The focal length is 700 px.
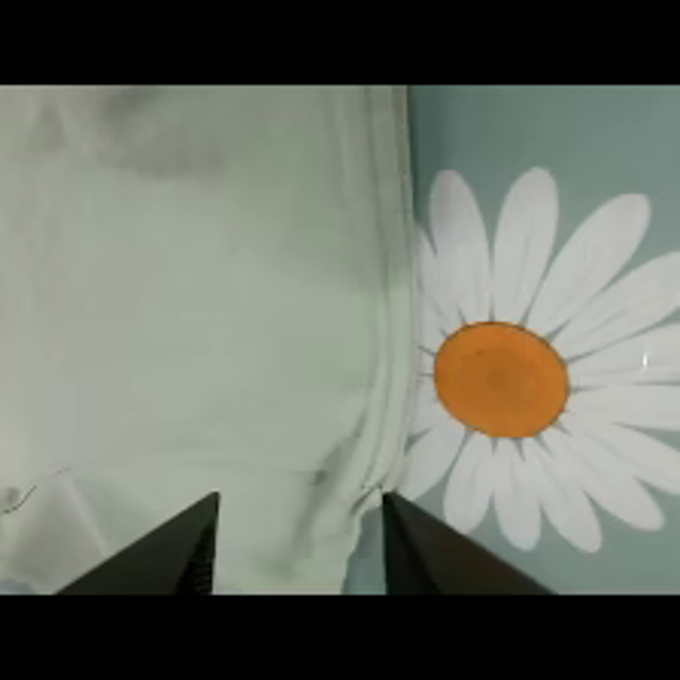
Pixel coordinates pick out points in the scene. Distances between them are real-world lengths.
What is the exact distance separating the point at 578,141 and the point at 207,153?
10.9cm

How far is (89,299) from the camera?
0.28 meters

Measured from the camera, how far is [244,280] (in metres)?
0.24

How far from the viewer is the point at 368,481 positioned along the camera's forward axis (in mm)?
261

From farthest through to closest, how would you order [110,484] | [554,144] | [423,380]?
[110,484]
[423,380]
[554,144]

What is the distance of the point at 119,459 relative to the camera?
1.081 feet

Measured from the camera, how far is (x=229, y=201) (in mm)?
227

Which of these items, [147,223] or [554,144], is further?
[147,223]

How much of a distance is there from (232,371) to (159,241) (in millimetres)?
55

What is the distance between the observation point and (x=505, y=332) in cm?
20.9

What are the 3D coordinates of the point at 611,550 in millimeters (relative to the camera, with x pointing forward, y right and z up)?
(229, 104, -57)

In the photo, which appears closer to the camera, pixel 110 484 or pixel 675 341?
pixel 675 341

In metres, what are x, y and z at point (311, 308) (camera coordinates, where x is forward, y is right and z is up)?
(0.235, 0.005, 0.024)

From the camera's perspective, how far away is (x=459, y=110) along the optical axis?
181 mm

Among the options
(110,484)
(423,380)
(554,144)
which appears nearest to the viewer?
(554,144)

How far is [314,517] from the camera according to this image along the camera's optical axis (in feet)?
0.94

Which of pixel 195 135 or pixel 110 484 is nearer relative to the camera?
pixel 195 135

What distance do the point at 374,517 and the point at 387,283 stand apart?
0.10 metres

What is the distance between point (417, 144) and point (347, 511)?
145 mm

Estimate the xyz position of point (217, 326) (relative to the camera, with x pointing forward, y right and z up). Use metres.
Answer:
(0.257, -0.029, 0.019)

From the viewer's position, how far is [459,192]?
7.58 inches

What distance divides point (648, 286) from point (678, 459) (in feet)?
0.18

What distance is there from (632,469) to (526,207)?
88 millimetres
